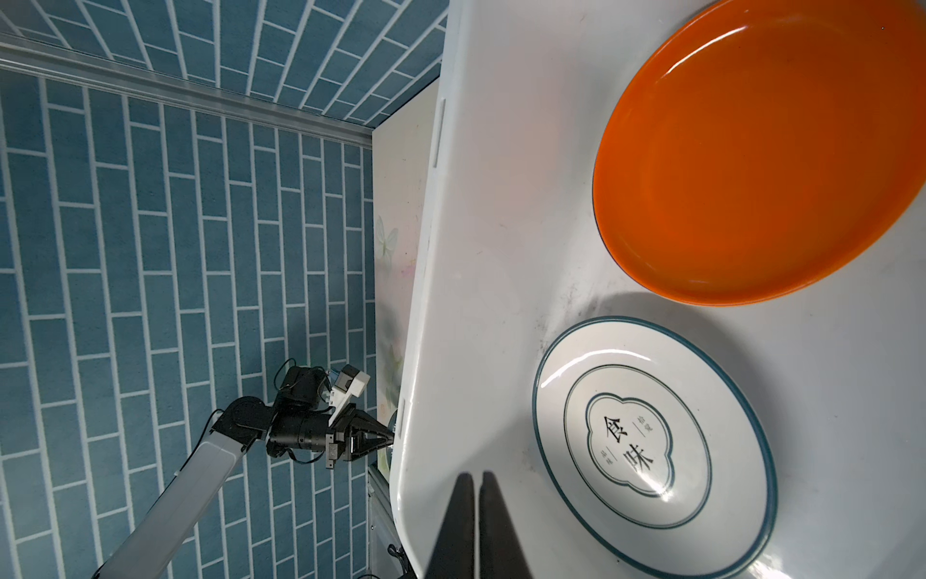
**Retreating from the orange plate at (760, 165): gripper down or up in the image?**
down

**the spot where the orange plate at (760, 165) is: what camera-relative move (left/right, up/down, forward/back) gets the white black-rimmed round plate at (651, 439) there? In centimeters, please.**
1.6 to the right / 16.6 up / 7.5 back

